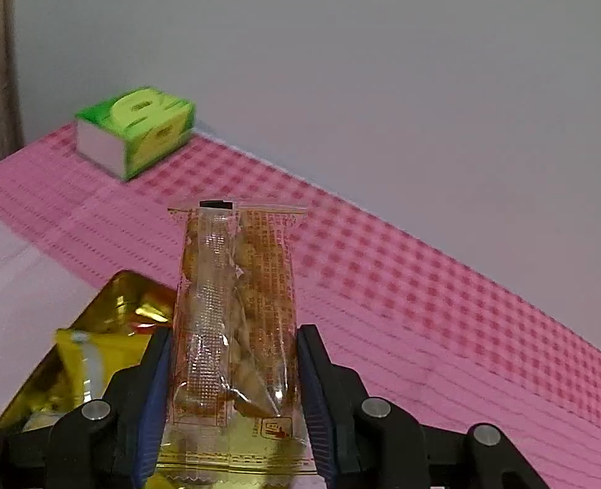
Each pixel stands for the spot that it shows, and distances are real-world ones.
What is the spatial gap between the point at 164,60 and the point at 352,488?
57.6 centimetres

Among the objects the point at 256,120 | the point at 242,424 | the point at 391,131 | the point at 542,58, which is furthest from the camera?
the point at 256,120

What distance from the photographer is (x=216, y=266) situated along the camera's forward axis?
4.79 inches

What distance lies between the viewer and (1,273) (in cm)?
27.7

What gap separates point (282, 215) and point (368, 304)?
0.284 metres

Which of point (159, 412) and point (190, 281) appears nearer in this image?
point (159, 412)

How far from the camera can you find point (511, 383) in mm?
383

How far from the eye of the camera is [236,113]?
0.511 meters

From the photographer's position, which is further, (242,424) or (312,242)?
(312,242)

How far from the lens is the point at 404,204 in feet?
1.643

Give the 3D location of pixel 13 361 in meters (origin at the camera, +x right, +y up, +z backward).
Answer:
(-0.222, -0.096, -0.231)

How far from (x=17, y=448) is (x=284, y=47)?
47.9 cm

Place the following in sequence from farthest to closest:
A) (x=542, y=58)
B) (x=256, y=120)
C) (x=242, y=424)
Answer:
(x=256, y=120)
(x=542, y=58)
(x=242, y=424)

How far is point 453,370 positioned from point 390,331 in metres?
0.086

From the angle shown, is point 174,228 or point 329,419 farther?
point 174,228

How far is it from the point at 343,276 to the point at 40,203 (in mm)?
348

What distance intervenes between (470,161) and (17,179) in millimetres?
552

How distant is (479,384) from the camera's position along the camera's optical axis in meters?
0.369

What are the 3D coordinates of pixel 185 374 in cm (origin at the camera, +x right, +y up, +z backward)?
(-3.2, -3.8, -10.3)

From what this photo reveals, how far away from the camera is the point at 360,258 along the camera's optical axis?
45.0cm

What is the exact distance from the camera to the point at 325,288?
399 millimetres

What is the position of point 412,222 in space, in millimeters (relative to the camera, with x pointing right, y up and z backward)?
(155, 29, -511)

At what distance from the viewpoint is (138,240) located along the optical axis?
36.4cm
